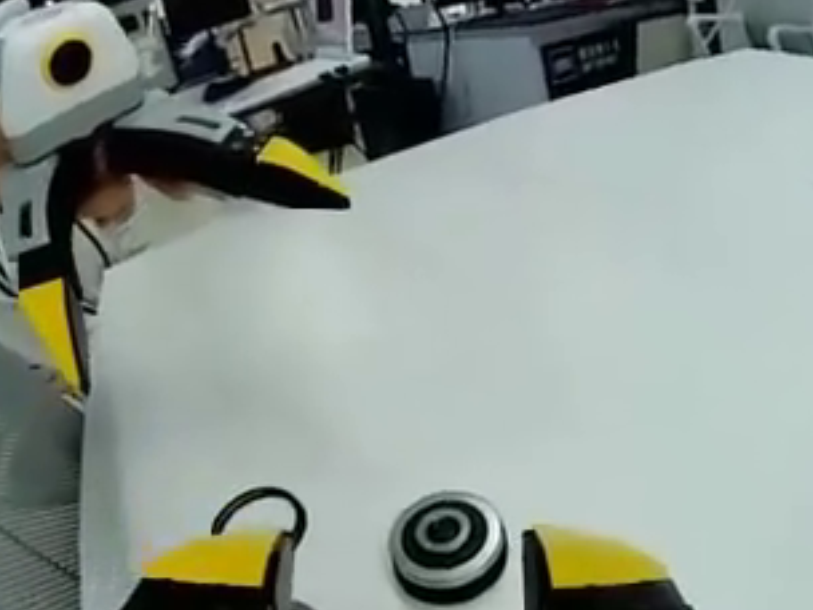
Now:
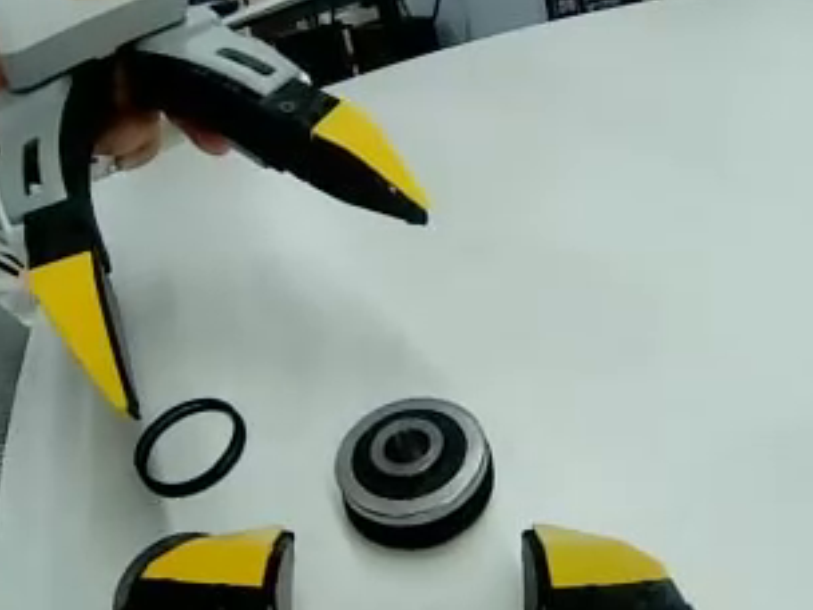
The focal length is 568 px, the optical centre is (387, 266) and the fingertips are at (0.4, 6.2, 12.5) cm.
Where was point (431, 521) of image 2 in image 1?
[462, 584]
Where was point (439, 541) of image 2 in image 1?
[467, 598]
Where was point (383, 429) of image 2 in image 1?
[425, 516]
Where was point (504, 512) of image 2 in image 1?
[515, 561]
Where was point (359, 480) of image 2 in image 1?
[406, 552]
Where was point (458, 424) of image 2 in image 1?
[482, 512]
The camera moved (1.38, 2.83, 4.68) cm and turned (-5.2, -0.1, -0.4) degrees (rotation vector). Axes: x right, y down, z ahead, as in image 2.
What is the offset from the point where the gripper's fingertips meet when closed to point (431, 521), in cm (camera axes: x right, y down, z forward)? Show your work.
In image 1: (462, 584)
Lens distortion: too large to triangulate
Depth: about 13.4 cm
Right of the camera: about 1.1 cm
Down from the camera: about 6.5 cm
Offset = (right, down, depth) - fingertips = (1.1, 6.5, 13.4) - (0.4, 6.2, 12.5) = (0.7, 0.3, 0.9) cm
Would the fingertips close on that exact spot? maybe
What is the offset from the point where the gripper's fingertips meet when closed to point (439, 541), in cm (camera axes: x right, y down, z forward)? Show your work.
In image 1: (467, 598)
Lens distortion: too large to triangulate
Depth: about 13.9 cm
Right of the camera: about 1.4 cm
Down from the camera: about 7.4 cm
Offset = (right, down, depth) - fingertips = (1.4, 7.4, 13.9) - (0.4, 6.2, 12.5) = (1.0, 1.2, 1.4) cm
Would the fingertips close on that exact spot? maybe
